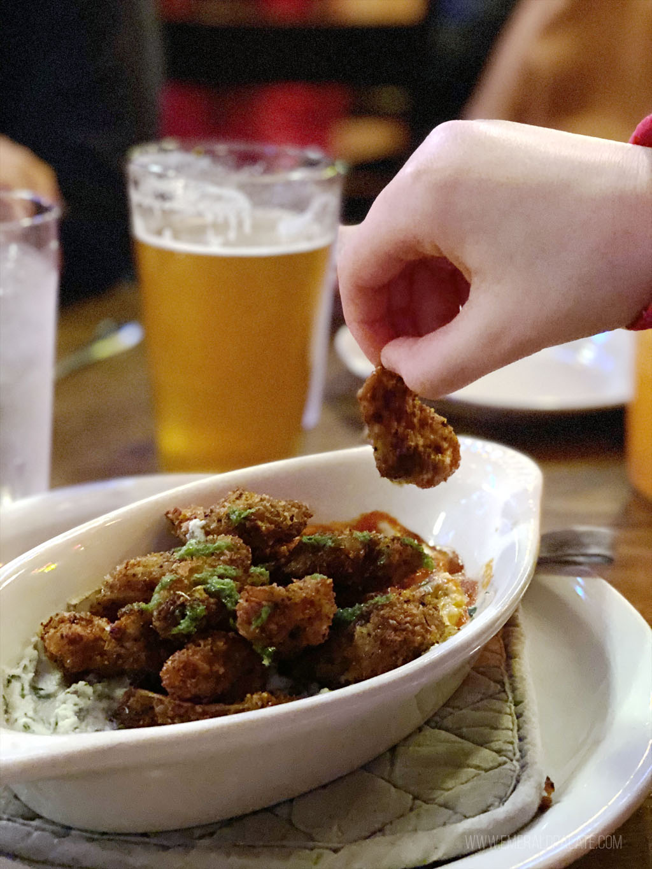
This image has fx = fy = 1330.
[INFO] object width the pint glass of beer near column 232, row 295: 8.5 centimeters
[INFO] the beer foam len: 8.9 centimeters
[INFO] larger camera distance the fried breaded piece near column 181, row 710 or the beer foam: the beer foam
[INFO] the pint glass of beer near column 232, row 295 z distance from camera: 57.8 centimeters
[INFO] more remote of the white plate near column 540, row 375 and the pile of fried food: the white plate
